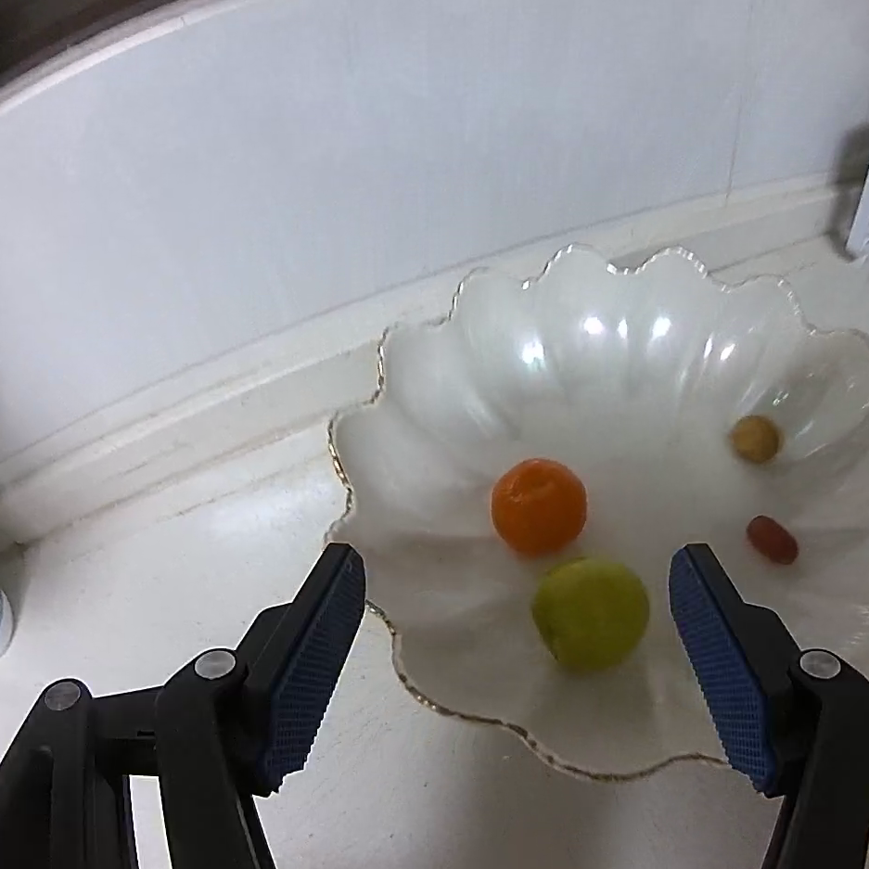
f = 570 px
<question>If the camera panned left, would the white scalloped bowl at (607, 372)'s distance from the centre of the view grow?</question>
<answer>yes</answer>
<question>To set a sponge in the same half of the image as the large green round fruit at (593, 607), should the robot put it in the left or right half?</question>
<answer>right</answer>
